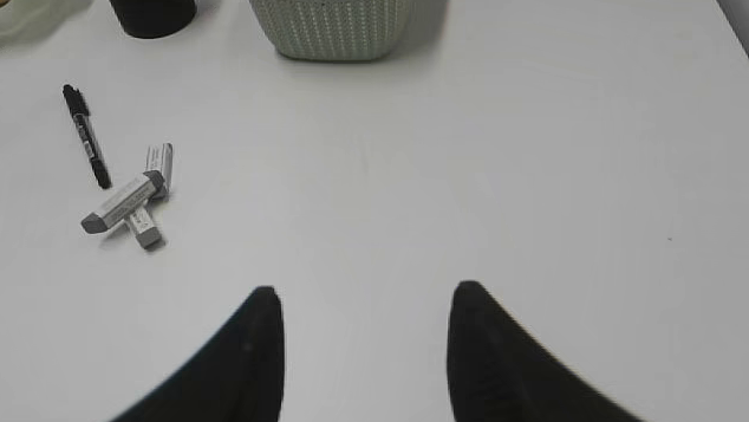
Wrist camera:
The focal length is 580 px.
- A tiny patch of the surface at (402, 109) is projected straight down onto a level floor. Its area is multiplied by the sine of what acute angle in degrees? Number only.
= 90
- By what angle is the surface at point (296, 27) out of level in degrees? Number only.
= 83
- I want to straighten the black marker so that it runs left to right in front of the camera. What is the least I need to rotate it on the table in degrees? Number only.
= 59
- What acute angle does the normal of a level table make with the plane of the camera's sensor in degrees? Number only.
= 52
